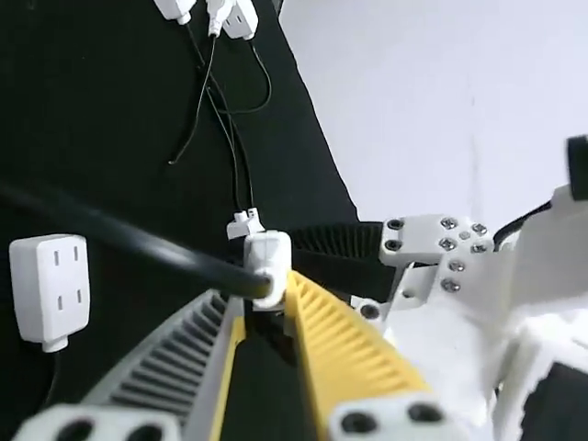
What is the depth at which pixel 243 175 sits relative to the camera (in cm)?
38.0

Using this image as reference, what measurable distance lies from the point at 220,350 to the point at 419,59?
0.88 m

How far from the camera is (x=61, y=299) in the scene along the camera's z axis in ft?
0.65

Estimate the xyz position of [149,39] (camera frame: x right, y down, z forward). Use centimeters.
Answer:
(-9.1, -11.9, 28.3)

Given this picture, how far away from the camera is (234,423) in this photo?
38.0cm

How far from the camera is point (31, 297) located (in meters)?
0.19

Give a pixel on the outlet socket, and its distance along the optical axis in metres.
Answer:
(50, 288), 0.193 metres

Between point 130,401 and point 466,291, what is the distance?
9.9 cm

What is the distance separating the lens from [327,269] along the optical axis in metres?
0.16

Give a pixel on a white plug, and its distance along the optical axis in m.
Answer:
[267,260], 0.119 m

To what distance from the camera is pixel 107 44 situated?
0.26m

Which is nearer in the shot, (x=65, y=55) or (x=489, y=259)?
(x=489, y=259)

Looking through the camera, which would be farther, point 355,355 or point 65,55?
point 65,55

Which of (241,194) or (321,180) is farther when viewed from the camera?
(321,180)

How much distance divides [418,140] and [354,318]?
78.6 cm

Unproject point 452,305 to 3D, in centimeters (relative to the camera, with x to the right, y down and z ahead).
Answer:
(5.1, 2.7, 12.7)

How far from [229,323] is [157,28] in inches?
10.01

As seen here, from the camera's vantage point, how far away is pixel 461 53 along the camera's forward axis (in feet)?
2.69

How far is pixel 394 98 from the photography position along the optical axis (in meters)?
0.86
